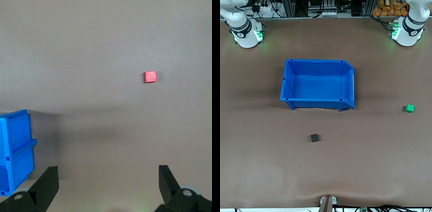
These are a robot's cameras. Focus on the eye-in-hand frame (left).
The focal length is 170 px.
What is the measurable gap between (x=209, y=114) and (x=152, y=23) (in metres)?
0.372

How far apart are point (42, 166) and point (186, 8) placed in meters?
0.772

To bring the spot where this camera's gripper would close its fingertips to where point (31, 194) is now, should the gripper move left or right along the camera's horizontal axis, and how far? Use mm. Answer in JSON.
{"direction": "left", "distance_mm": 52}

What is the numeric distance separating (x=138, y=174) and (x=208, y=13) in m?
0.612

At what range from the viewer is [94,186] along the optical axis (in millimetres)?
674

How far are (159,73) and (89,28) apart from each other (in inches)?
11.23

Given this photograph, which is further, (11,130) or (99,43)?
(99,43)

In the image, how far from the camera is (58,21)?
598 millimetres

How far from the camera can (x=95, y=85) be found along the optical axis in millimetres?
613

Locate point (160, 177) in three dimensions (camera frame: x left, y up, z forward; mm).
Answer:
(-50, -66, 153)

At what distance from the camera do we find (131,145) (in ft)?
2.063

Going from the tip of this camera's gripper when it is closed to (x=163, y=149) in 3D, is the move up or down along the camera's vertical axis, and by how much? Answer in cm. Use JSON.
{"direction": "down", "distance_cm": 10.1}

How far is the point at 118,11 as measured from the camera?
1.860 feet

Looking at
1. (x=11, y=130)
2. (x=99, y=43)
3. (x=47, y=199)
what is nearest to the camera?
(x=47, y=199)

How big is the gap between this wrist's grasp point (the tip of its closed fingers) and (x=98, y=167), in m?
0.526

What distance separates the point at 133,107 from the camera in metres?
0.607

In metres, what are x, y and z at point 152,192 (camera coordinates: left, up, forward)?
(-0.179, -0.336, 0.647)

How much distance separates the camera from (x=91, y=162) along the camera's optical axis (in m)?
0.660

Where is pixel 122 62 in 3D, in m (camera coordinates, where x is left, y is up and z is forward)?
(-0.057, 0.152, 0.590)

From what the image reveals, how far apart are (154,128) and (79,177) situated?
1.148 feet

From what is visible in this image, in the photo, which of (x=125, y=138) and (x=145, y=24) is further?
(x=125, y=138)

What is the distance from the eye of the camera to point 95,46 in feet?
1.949

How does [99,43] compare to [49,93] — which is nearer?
[99,43]

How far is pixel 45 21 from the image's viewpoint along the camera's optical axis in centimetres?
60.4

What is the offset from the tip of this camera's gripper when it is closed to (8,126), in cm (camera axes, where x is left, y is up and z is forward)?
(28.7, 0.1, 35.9)

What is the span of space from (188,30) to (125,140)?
44.0cm

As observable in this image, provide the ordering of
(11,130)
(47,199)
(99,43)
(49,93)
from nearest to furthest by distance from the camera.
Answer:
(47,199) < (11,130) < (99,43) < (49,93)
